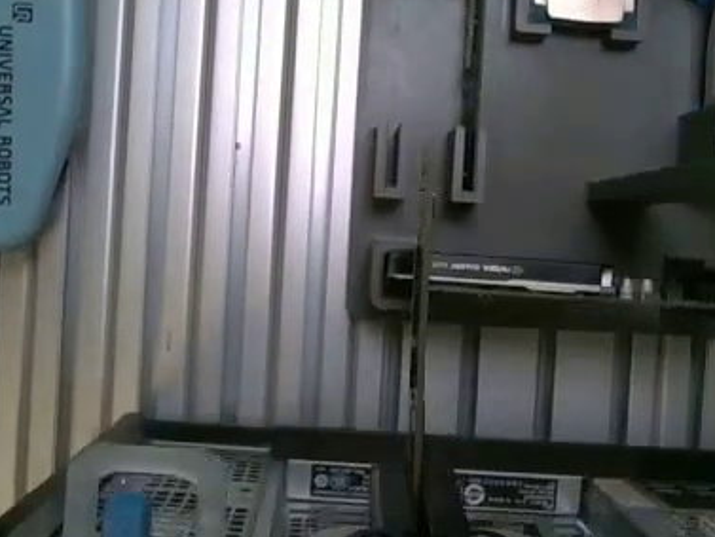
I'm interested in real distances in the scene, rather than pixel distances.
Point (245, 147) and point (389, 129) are 72 mm apart.
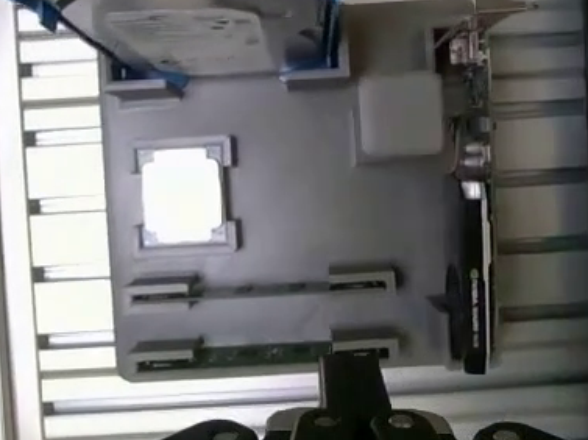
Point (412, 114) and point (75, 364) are 261 mm apart.
